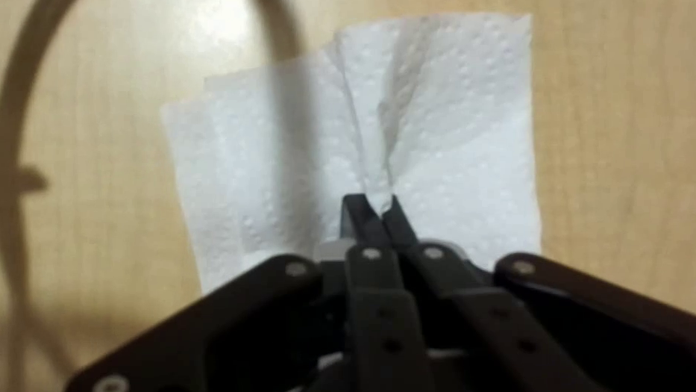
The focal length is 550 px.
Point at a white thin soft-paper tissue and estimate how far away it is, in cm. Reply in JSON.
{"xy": [387, 116], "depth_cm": 16.0}
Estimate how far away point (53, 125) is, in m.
0.18
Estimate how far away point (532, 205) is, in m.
0.17
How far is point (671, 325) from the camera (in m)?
0.10
